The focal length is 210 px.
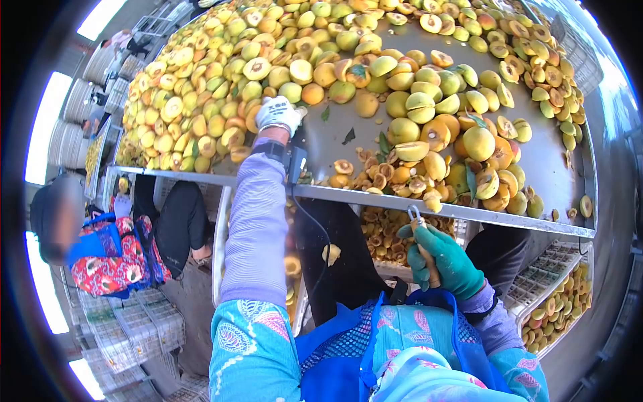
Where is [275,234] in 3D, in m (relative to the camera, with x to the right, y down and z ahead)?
(-0.085, 0.043, 0.269)

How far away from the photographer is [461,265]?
244 mm

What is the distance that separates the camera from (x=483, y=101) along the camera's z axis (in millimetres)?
310

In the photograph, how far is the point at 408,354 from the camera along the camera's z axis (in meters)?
0.148

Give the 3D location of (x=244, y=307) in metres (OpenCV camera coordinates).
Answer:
(-0.095, 0.107, 0.175)

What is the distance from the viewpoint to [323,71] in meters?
0.395

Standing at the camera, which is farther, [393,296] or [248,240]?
[393,296]

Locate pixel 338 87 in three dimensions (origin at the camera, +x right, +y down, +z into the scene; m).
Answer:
(0.002, -0.255, 0.406)

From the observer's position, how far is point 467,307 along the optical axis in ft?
0.813

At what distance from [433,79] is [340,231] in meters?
0.362

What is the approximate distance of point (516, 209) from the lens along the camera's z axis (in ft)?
0.990

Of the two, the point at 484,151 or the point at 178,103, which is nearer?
the point at 484,151

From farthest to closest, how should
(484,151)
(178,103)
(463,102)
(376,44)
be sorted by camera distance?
(178,103) → (376,44) → (463,102) → (484,151)

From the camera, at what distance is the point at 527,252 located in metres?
0.618

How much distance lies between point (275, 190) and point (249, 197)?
4.3 centimetres

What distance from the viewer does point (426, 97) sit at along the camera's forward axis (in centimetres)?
31.7

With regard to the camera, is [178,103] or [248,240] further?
[178,103]

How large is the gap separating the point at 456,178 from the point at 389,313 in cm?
26.7

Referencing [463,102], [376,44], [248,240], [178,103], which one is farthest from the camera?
[178,103]

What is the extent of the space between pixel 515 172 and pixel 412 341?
372mm

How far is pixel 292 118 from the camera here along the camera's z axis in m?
0.376

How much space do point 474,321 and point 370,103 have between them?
0.459m

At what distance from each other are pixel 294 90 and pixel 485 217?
0.478m
